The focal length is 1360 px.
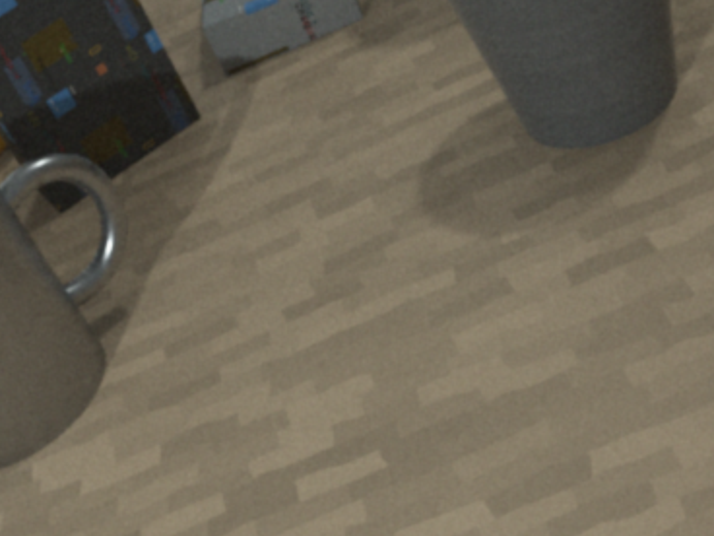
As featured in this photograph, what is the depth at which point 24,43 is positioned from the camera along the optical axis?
555 millimetres

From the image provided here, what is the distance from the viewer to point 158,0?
734mm

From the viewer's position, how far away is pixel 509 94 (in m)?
0.483

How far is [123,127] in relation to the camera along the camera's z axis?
0.592 meters

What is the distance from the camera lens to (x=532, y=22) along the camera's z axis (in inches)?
17.47

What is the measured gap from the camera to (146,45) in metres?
0.584

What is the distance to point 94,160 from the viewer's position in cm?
59.0

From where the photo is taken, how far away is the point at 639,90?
46.9 cm
